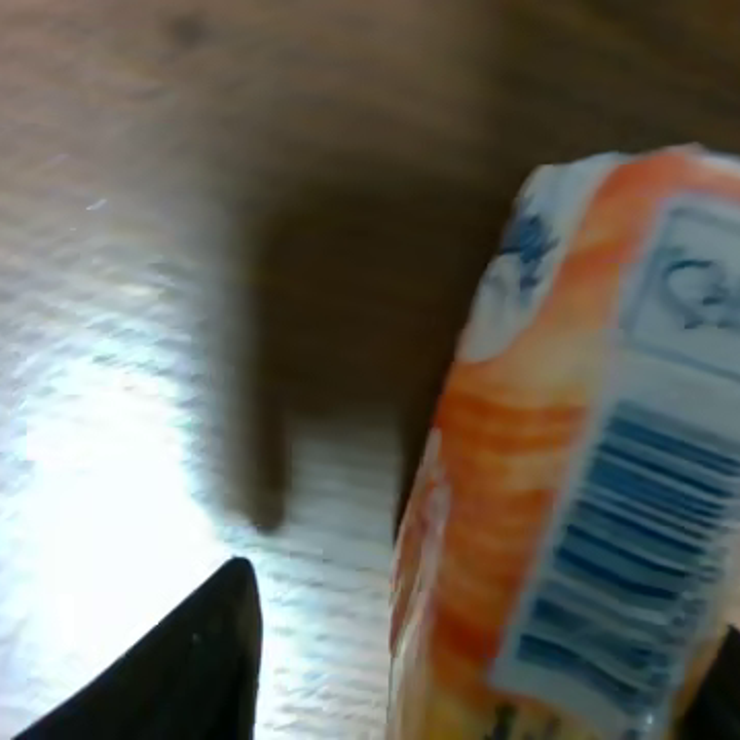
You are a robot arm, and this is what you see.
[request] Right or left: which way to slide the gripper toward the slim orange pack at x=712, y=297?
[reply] right
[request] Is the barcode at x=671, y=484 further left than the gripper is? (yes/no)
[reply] no
